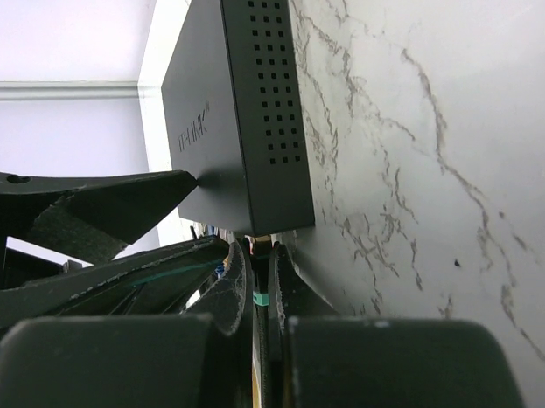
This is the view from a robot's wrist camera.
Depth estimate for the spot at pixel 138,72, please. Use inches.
roughly 26.2 inches

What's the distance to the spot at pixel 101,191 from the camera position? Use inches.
roughly 6.5 inches

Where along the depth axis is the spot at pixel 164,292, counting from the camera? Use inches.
roughly 5.7 inches

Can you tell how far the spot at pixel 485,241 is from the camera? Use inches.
roughly 2.7 inches

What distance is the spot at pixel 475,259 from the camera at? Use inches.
roughly 2.8 inches

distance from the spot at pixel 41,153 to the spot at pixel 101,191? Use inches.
roughly 25.0 inches

